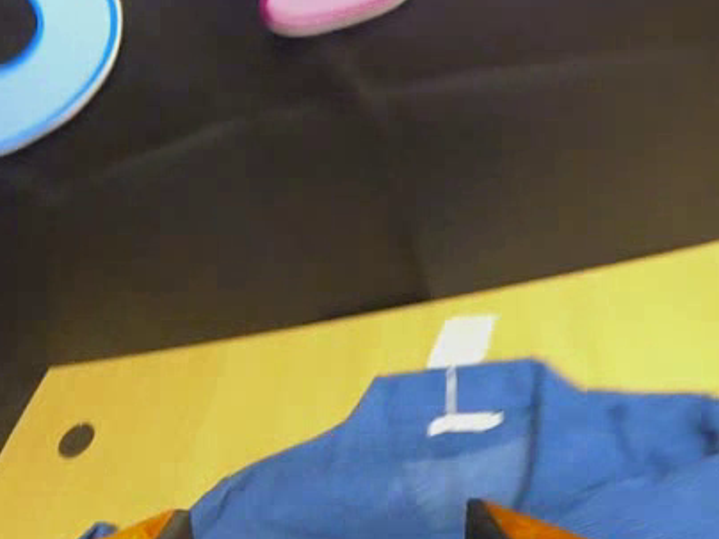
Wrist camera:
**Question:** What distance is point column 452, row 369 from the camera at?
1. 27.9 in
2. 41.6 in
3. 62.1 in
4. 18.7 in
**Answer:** 4

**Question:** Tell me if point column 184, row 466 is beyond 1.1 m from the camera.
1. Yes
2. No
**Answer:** 2

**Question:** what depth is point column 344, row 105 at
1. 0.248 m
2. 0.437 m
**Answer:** 2

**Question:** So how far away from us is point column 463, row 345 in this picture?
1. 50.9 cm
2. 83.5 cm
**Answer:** 1

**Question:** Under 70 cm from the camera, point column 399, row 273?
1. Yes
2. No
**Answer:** 1

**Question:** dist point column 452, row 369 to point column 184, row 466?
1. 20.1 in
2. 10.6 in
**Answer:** 2

